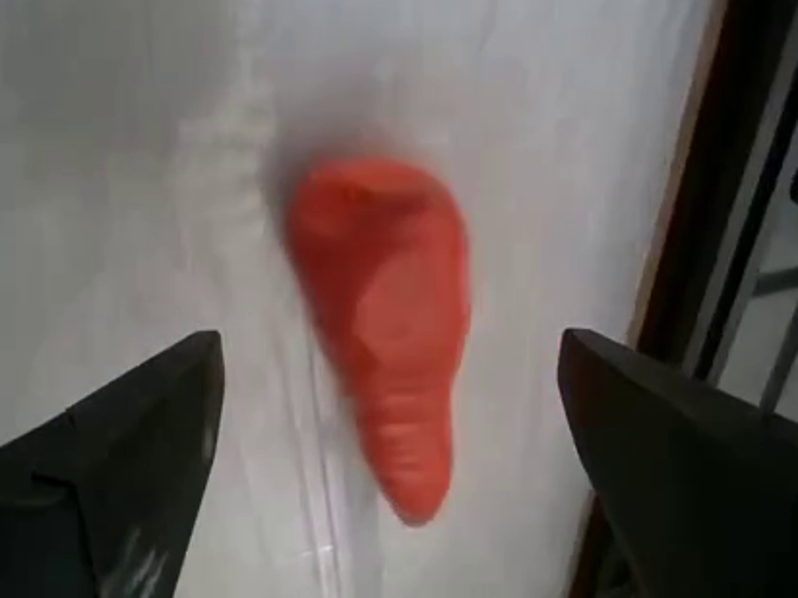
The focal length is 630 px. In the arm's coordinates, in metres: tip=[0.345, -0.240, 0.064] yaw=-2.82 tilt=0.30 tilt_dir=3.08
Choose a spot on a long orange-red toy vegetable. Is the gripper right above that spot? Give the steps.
Long orange-red toy vegetable: pixel (374, 221)
Going straight down, the gripper lands at: (344, 284)
Gap right in the picture ≈ 0.008 m
Gap up in the picture ≈ 0.013 m
Picture right, in the arm's axes = (cos(yaw), sin(yaw)) = (cos(-2.82), sin(-2.82)) = (-0.949, -0.316)
Picture up, in the arm's axes = (-sin(yaw), cos(yaw)) = (0.316, -0.949)
Move = gap right × picture right + gap up × picture up = 0.008 × (-0.949, -0.316) + 0.013 × (0.316, -0.949) = (-0.003, -0.015) m
New position = tip + move = (0.345, -0.240) + (-0.003, -0.015) = (0.342, -0.255) m
Length of the move = √((-0.003)² + (-0.015)²) = 0.015 m
Lined up (within 0.02 m)? 0.015 < 0.02, so yes
